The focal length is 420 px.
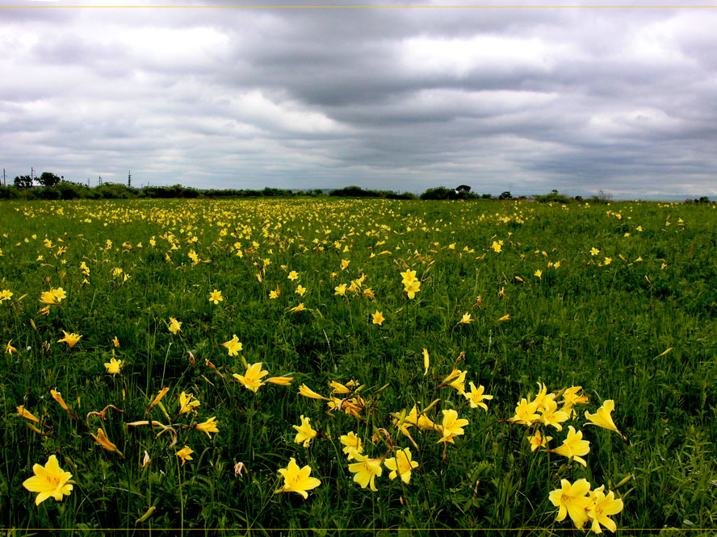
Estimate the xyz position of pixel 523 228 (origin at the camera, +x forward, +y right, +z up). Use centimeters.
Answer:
(921, 360, 87)

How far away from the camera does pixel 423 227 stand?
969 centimetres

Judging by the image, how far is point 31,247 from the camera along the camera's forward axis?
260 inches

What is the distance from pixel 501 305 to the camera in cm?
398

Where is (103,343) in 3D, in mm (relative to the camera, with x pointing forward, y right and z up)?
(3060, -1846, -547)

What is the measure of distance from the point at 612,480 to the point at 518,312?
2.02 metres

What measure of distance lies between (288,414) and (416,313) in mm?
1711

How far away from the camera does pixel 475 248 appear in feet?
23.2

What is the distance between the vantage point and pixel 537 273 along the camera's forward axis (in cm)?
461

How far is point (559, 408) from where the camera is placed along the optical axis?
6.56 feet

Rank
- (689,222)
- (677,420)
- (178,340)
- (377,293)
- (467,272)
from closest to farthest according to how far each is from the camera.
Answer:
(677,420) → (178,340) → (377,293) → (467,272) → (689,222)

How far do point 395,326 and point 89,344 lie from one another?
2.20 m

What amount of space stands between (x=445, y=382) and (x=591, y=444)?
964 millimetres

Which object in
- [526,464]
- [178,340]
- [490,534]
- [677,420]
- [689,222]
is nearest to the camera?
[490,534]

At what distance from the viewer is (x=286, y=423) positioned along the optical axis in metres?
2.16

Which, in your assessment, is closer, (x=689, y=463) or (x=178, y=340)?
(x=689, y=463)

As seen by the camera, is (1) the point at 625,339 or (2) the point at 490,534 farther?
(1) the point at 625,339

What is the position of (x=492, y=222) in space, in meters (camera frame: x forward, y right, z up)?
(9.88, 3.12, 1.07)

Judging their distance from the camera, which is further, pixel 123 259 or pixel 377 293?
pixel 123 259

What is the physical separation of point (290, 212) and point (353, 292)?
1033cm

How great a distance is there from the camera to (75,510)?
63.2 inches

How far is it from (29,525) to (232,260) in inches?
167

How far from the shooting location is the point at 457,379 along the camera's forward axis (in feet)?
5.90
